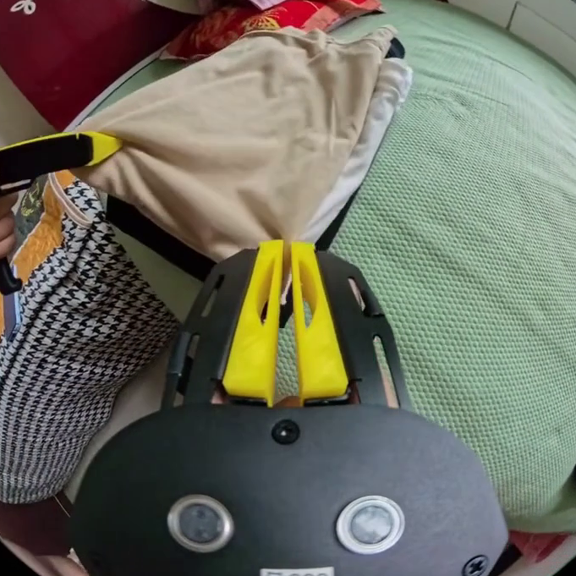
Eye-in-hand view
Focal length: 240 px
(1) I'm trying to figure out if pixel (355, 458) or pixel (427, 380) is closer to the camera. Which?
Solution: pixel (355, 458)
(2) Length of the straight line joining pixel (447, 112) and pixel (427, 380) (mm)?
Solution: 421
(3) What distance is pixel (442, 331) from the camera at (mm)?
Solution: 221
(4) For the log: distance between pixel (397, 153) and pixel (442, 331) (mm)?
Solution: 239
(5) how far away is pixel (480, 199) from the camera in this shot
Report lengths in mm.
Solution: 238
(6) hey which is further back, pixel (397, 63) or pixel (447, 112)
Solution: pixel (447, 112)
(7) Where along the depth axis is pixel (397, 153), counting from the camera (mm)?
Solution: 269
